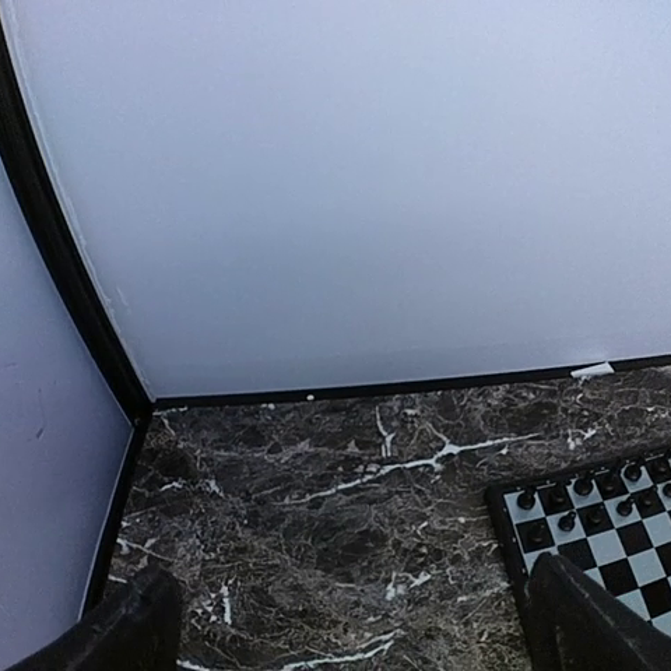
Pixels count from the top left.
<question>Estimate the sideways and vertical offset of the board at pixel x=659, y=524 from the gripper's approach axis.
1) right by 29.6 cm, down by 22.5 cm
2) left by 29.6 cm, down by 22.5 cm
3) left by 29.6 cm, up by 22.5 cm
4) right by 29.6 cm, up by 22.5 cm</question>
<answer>1)</answer>
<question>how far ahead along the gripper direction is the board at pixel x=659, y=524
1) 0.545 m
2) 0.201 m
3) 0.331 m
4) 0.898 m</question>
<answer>2)</answer>
